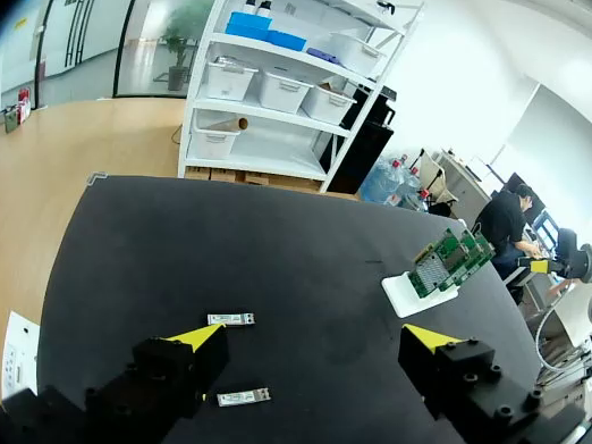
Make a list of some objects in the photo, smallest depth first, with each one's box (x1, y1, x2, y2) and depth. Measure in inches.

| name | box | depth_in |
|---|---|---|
| green circuit board | [408, 229, 493, 298] | 13.3 |
| white plastic stand | [381, 271, 458, 318] | 16.0 |
| white plastic bin | [208, 61, 259, 101] | 42.1 |
| white metal shelf | [210, 33, 375, 87] | 42.1 |
| white plastic bin | [331, 33, 386, 77] | 45.7 |
| white metal shelf | [193, 84, 349, 137] | 47.5 |
| white plastic bin | [260, 68, 313, 114] | 47.6 |
| brown cardboard tube | [203, 117, 248, 132] | 50.9 |
| white plastic bin | [191, 112, 240, 159] | 51.0 |
| white plastic bin | [302, 86, 356, 125] | 53.5 |
| white metal shelf | [186, 133, 327, 181] | 63.8 |
| large water bottle | [362, 160, 403, 204] | 76.9 |
| large water bottle | [384, 167, 421, 207] | 81.4 |

